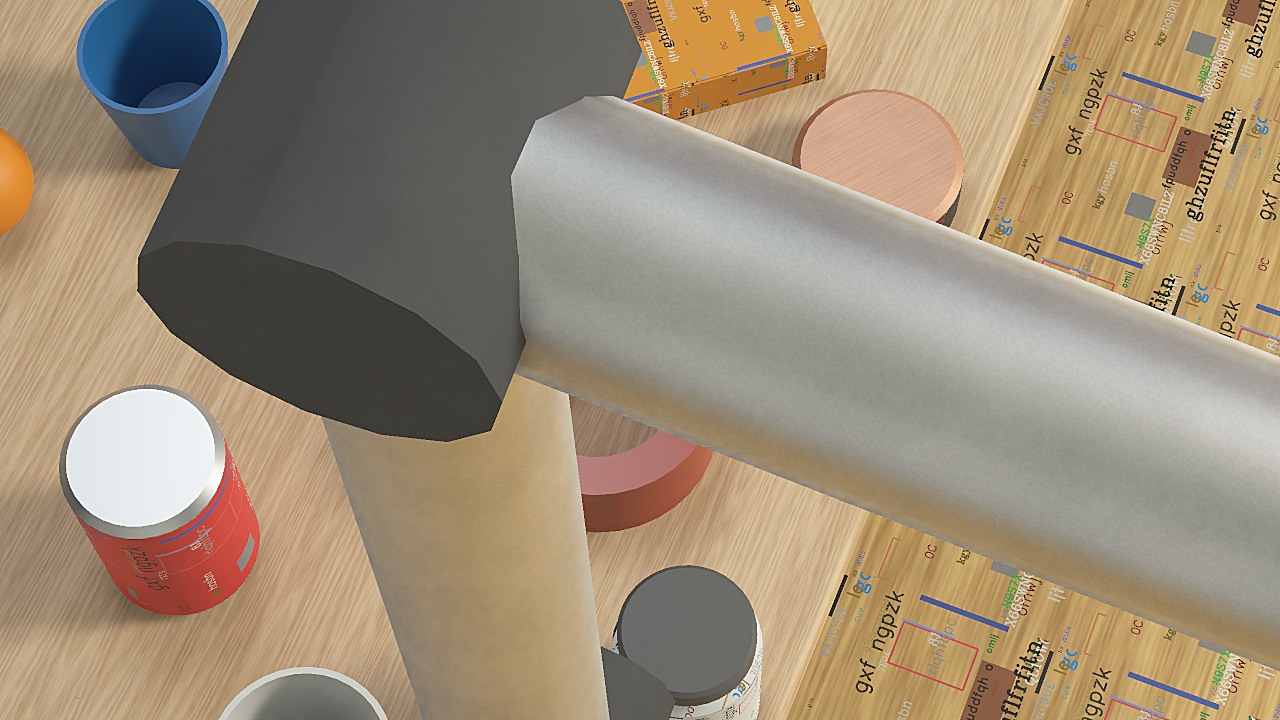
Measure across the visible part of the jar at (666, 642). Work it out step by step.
Actual size ≈ 6.4 cm
Edge pixels: (612, 642), (761, 642)
Size in pixels = 761 − 612 = 149 px
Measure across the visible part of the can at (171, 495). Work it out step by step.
Actual size ≈ 7.1 cm
Edge pixels: (88, 537), (234, 464)
Size in pixels = √((234 − 88)² + (537 − 464)²) = 163 px
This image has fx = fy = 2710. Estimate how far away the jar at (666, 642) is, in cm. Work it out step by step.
Distance from the camera = focal length × actual size ÷ size in pixels = 2710 × 6.4 ÷ 149 = 116.4 cm
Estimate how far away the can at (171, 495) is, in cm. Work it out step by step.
Distance from the camera = focal length × actual size ÷ size in pixels = 2710 × 7.1 ÷ 163 = 118.0 cm
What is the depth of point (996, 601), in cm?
218.8
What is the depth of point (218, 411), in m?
1.325
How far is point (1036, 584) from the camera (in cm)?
219.3
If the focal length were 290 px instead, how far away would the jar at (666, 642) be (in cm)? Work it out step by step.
Distance from the camera = focal length × actual size ÷ size in pixels = 290 × 6.4 ÷ 149 = 12.5 cm
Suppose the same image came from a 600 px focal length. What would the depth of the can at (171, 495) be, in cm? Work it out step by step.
Distance from the camera = focal length × actual size ÷ size in pixels = 600 × 7.1 ÷ 163 = 26.1 cm
